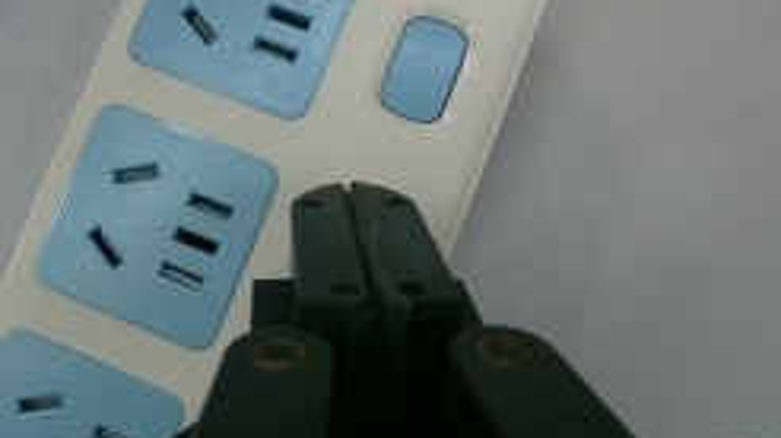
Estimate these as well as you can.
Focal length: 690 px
Q1. Suppose the power strip @ (309, 65) is rotated so it points at the switch @ (430, 52). Does it then point left or right in the camera's view?
A. right
B. left
A1. A

Q2. Sweeping the power strip @ (309, 65) away from the switch @ (430, 52) means moving it which way in the image, left or right?
A. left
B. right
A2. A

